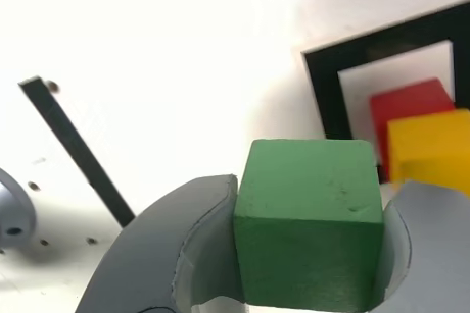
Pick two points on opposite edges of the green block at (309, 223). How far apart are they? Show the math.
Real size ≈ 5.2 cm
Edges: (309, 140), (309, 309)
Size in the image = 309 - 140 = 169 px
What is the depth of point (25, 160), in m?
0.320
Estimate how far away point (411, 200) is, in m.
0.091
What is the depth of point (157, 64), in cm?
25.3
